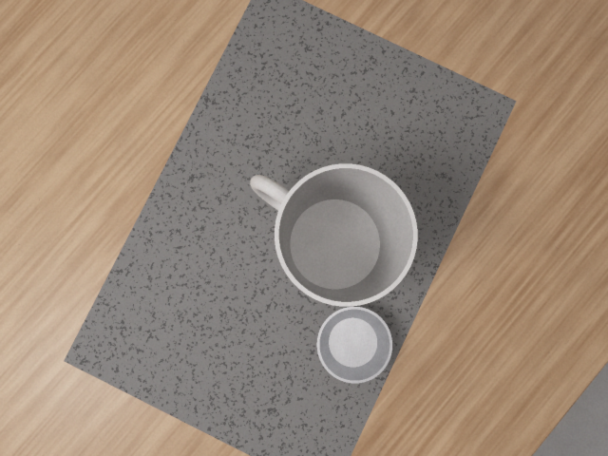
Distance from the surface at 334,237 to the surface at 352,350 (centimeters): 9.1
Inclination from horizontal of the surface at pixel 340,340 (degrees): 0
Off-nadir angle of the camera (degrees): 5
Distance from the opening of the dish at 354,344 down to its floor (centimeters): 1.4
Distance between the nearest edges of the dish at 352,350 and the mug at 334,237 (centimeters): 1.0
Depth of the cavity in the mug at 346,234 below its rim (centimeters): 11.1
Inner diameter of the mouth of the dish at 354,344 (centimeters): 5.4
